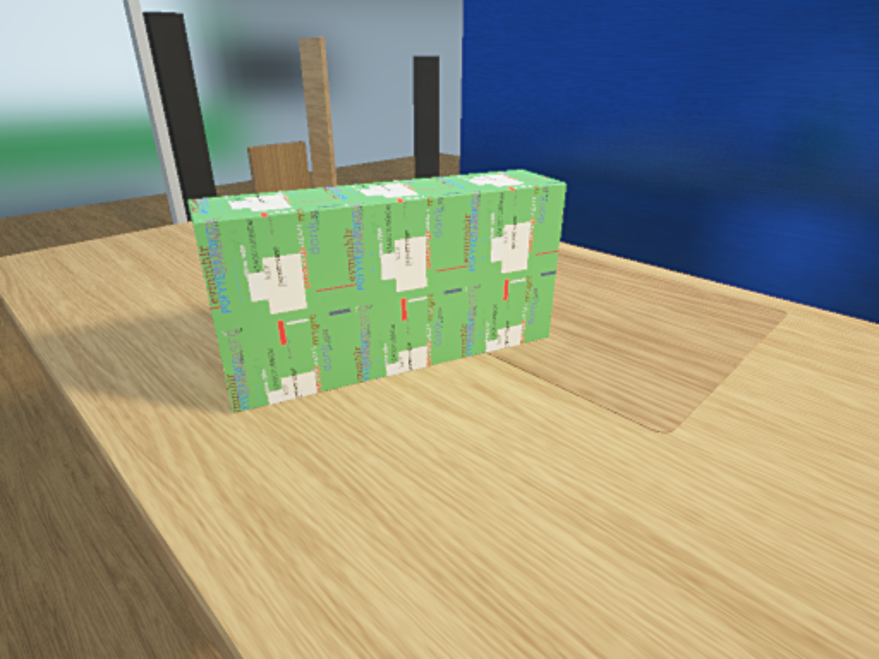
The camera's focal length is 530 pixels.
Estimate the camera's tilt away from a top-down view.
Around 63°.
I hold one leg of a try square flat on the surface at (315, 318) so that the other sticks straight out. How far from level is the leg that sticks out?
Around 0°.
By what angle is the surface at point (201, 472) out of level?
Around 0°.
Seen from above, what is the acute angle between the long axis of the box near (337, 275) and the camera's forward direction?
Around 64°.
